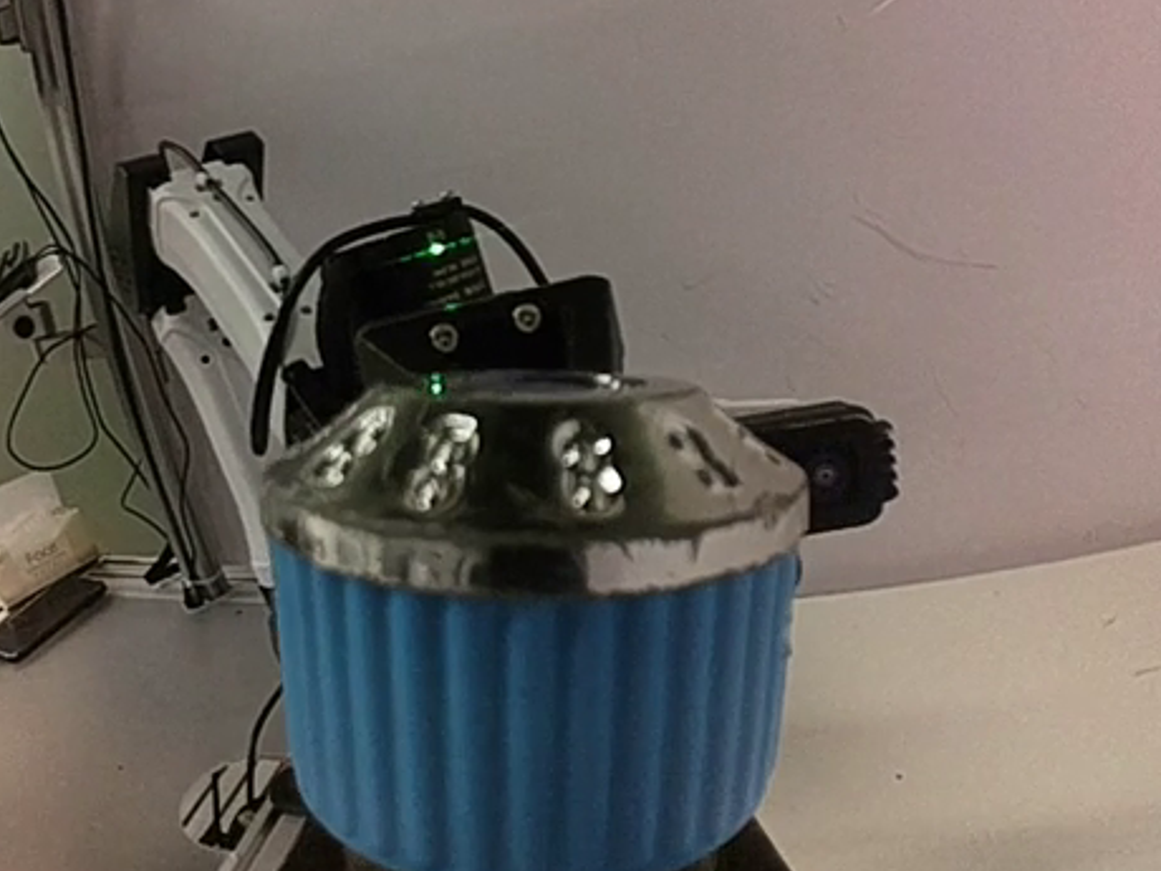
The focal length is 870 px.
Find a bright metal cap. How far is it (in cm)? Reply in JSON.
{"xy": [495, 483], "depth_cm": 5.5}
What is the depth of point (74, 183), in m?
0.71
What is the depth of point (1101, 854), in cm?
33.9
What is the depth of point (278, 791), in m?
0.52
